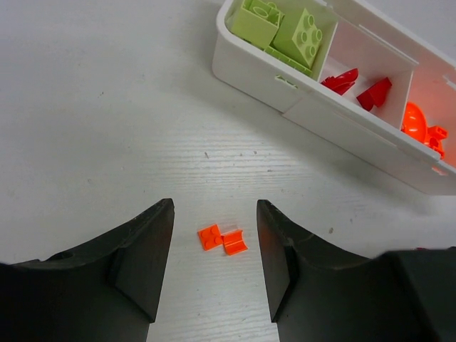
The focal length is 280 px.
**Suppose the small orange lego seen at [209, 235] gets towed away from the green block seen at [298, 37]. Which side of the small orange lego seen at [209, 235] is at the front, left or right?**
Left.

**To find the small orange lego seen at [209, 235] in the image after spotting the green block seen at [298, 37], should I look left or right?**
Left.

